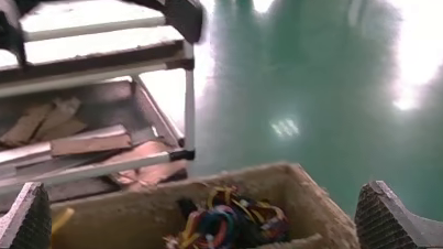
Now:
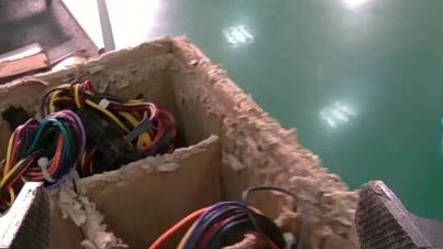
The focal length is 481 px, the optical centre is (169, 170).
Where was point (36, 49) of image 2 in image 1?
[121, 130]
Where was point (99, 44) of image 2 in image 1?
[178, 133]
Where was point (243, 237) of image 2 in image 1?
out of view
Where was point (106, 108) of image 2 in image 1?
[245, 206]
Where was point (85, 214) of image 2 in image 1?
out of view
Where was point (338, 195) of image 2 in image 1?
out of view
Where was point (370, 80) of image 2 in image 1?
[416, 191]
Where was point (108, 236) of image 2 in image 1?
out of view
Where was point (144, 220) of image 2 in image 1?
out of view
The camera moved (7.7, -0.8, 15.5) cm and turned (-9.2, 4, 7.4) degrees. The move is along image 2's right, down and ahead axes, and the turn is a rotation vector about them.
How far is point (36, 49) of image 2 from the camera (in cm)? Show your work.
Same point in image 1: (121, 130)
Lens distortion: small
With the camera's turn undone = (121, 130) rotated by (9.2, -4, -7.4) degrees = (75, 59)
Shift in x = 75 - 36 = 39 px
Pixels from centre = 75 - 169 = -94 px
Depth = (focal length · move right - pixels from centre · move ahead) / shift = (481 · 7.7 - (-94) · 15.5) / 39 = (3703.7 - (-1457)) / 39 = 5160.7 / 39 = 132.3 cm
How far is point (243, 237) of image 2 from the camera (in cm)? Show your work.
Same point in image 1: out of view, so can't triangulate
Estimated depth ≈ 22.1 cm
